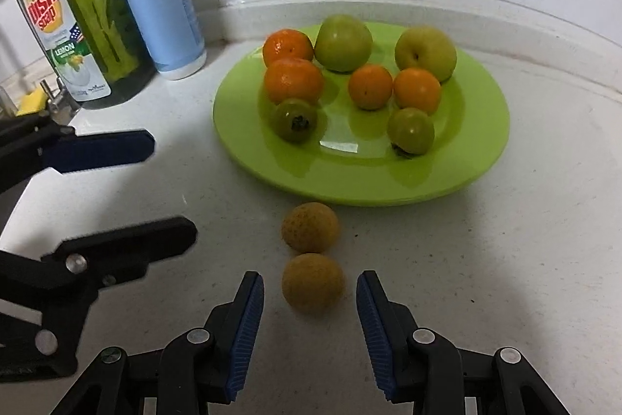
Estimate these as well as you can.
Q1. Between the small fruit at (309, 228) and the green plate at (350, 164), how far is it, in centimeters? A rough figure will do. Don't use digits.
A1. five centimetres

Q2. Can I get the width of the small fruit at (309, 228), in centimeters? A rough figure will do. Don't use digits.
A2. three centimetres

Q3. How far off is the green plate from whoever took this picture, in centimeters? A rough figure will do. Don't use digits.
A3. eighteen centimetres

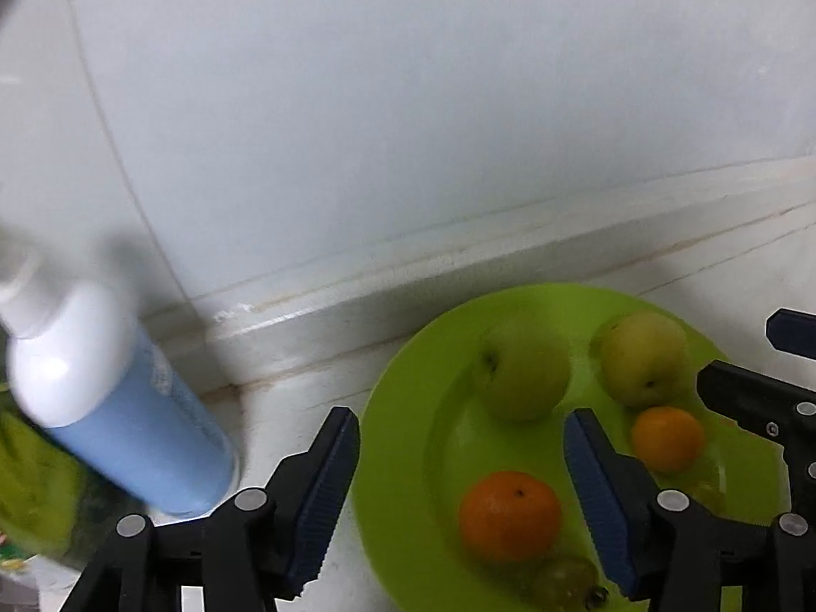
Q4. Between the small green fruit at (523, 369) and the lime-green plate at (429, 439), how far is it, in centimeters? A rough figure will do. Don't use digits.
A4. six centimetres

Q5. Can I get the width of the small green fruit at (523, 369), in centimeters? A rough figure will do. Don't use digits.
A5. five centimetres

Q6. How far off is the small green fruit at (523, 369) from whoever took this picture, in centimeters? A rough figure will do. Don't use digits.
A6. nineteen centimetres

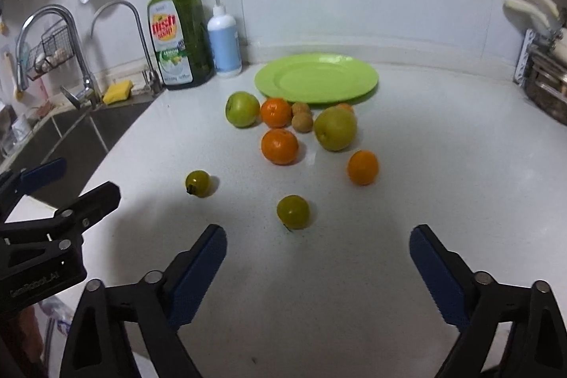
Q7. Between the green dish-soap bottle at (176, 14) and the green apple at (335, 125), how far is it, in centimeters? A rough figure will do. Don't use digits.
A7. thirty-seven centimetres

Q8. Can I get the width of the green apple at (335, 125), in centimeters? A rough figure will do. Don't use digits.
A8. five centimetres

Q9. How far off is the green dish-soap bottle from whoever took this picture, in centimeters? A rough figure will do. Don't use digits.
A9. thirty-four centimetres

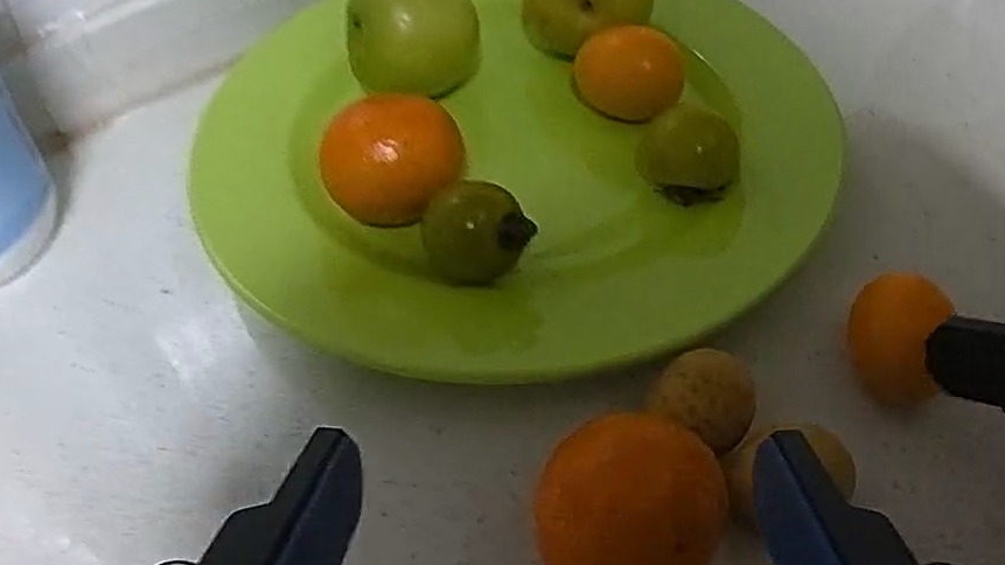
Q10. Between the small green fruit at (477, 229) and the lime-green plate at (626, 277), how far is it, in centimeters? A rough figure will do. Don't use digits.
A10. four centimetres

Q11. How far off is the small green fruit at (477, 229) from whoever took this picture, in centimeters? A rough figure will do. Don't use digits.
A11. eighteen centimetres

